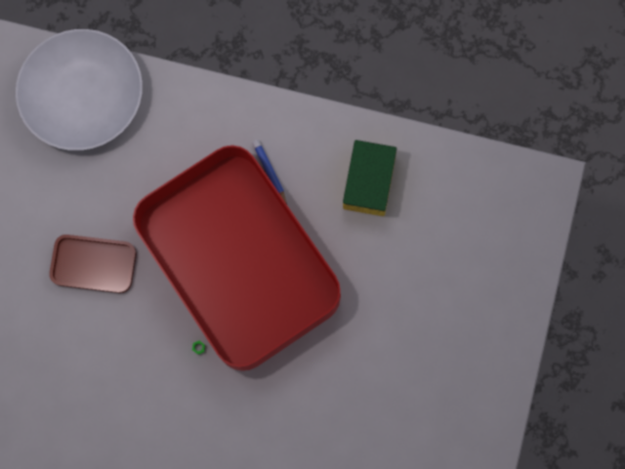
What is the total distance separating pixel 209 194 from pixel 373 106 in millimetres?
989

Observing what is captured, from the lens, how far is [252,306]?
1.622 meters

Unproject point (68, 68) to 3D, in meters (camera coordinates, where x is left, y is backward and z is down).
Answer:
(0.342, -1.700, -0.232)

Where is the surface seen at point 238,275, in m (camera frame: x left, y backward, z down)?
(0.099, -1.632, 0.055)

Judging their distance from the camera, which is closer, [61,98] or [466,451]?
[466,451]

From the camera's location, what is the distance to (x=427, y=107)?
101.49 inches

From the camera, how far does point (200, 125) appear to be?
66.20 inches

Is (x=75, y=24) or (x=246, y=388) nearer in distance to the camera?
(x=246, y=388)

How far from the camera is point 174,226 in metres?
1.649

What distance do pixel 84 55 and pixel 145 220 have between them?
0.831ft

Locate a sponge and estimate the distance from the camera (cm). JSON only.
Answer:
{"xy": [369, 178], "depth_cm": 162.0}

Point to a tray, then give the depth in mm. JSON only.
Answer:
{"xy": [93, 264], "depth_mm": 1640}

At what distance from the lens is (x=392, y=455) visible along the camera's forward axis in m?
1.578

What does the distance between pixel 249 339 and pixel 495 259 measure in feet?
1.139

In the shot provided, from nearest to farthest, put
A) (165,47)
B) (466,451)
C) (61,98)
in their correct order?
(466,451) → (61,98) → (165,47)

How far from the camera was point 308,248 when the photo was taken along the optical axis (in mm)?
1637

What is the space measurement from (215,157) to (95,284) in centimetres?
23.6

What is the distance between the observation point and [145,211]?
5.427ft

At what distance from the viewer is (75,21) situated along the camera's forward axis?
2.641 m
